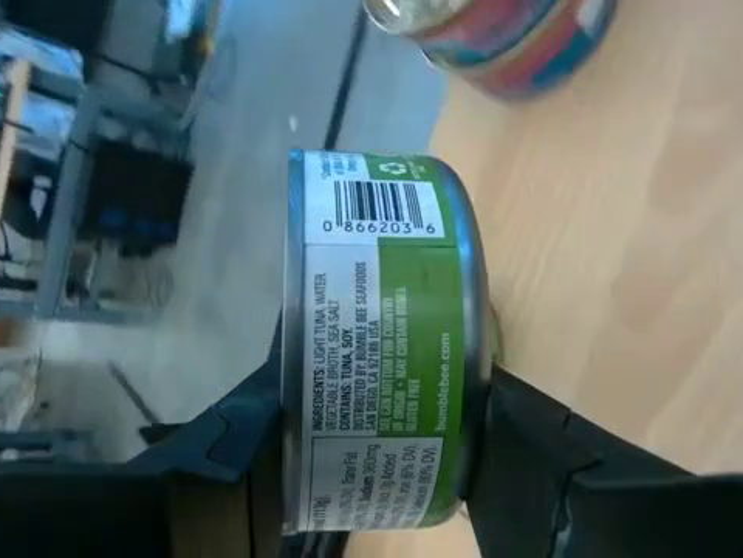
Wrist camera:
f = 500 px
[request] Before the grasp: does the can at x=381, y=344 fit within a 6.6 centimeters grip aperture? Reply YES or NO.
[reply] YES
